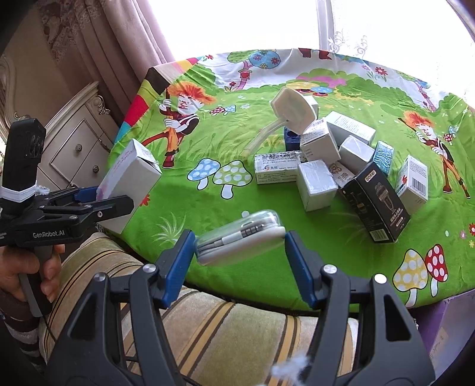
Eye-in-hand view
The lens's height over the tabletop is 20 cm.
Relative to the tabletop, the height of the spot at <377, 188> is 5 cm.
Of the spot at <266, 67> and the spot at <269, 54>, the spot at <266, 67> is lower.
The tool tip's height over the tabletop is 8 cm.
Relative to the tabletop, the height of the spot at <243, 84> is 0 cm.
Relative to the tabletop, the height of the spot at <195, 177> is 0 cm.
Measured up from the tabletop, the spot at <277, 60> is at 4 cm.
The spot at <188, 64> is 9 cm above the tabletop.
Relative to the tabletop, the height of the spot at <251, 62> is 4 cm.
